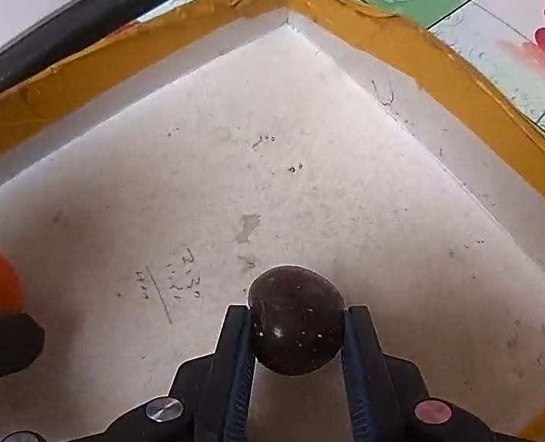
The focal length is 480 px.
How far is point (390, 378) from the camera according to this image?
0.296 feet

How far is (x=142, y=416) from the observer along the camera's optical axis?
7.9cm

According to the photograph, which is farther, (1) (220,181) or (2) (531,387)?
(1) (220,181)

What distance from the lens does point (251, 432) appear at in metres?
0.13

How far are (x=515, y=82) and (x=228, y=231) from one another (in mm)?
141

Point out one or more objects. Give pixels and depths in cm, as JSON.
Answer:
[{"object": "dark purple passion fruit", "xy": [296, 328], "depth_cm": 11.1}]

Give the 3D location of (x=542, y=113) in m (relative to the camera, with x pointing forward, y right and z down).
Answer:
(0.178, 0.116, -0.045)

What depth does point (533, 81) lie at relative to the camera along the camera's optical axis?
18.6cm

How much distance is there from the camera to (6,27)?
137.3cm

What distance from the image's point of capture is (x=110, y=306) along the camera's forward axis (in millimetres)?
151

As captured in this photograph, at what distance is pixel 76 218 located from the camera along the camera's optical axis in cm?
16.6

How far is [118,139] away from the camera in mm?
180

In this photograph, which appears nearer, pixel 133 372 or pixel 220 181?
pixel 133 372

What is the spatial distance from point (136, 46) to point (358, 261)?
4.49 inches

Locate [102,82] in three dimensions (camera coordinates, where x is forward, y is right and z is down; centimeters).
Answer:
(17.2, -6.6, -5.3)

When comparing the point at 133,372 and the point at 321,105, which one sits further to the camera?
the point at 321,105

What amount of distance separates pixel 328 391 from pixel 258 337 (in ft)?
0.12

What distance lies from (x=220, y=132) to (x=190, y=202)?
0.03m
